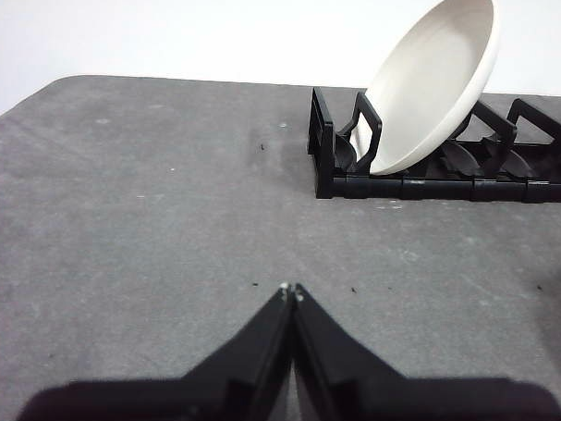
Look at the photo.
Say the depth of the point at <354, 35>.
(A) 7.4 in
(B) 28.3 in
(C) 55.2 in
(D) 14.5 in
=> (B)
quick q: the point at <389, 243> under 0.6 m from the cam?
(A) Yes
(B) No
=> (A)
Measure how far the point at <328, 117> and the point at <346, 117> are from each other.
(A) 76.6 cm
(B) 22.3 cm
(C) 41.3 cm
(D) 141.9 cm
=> (B)
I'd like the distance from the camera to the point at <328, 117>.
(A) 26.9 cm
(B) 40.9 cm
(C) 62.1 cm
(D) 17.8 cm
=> (B)
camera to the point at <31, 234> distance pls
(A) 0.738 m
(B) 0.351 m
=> (B)
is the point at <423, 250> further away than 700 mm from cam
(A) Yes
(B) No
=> (B)
